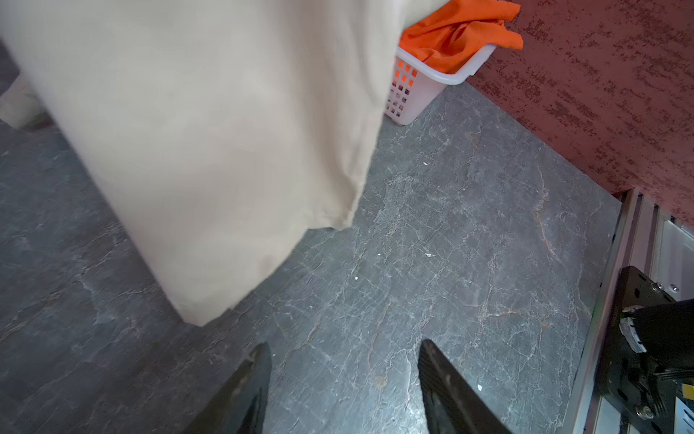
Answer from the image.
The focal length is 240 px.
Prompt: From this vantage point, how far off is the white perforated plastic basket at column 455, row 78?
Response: Roughly 11.4 inches.

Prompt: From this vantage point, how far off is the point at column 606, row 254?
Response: Roughly 14.2 inches.

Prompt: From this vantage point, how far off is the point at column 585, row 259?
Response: Roughly 13.7 inches.

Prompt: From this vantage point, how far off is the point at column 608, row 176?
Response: Roughly 19.1 inches.

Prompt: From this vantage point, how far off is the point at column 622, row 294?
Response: Roughly 12.5 inches.

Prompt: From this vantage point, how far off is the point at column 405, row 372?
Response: Roughly 8.7 inches.

